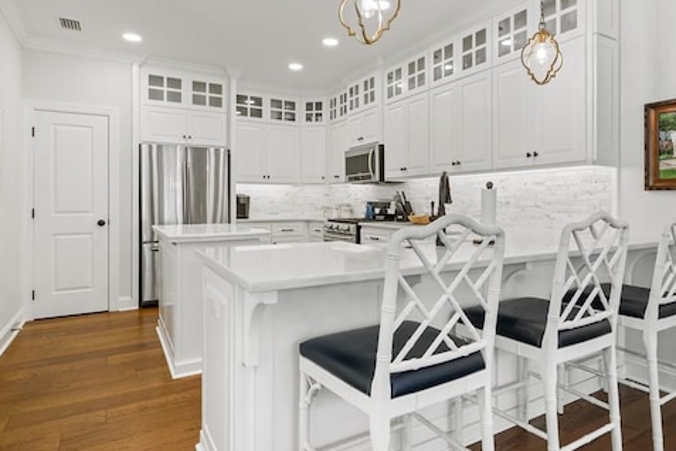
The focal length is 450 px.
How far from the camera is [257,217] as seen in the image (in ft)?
20.9

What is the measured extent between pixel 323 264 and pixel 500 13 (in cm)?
275

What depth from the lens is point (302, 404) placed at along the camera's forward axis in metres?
1.69

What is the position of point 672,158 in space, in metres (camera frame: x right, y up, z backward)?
(2.03, 0.41, -2.55)

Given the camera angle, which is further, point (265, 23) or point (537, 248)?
point (265, 23)

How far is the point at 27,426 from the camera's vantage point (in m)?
2.56

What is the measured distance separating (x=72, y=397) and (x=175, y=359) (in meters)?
0.57

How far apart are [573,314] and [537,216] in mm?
1702

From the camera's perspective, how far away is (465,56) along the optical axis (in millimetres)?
3733

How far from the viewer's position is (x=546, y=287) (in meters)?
2.41

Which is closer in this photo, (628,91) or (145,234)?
(628,91)

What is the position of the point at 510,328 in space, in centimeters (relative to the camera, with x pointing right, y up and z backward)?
(71, -42, -183)

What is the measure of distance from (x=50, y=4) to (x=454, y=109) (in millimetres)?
3401

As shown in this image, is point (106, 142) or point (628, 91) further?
point (106, 142)

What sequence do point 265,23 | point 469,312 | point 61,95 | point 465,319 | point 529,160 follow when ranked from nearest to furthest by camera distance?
1. point 465,319
2. point 469,312
3. point 529,160
4. point 265,23
5. point 61,95

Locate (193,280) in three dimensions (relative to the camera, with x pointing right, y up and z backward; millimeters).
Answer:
(-958, -356, -3172)

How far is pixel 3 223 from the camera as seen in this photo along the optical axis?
3.89 m

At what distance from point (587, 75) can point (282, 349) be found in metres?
2.50

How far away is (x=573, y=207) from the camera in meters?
3.22

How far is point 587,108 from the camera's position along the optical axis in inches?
108

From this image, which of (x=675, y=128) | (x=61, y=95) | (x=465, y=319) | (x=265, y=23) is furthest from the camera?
(x=61, y=95)

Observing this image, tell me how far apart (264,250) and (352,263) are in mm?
562

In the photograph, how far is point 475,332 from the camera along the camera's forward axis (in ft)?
4.93
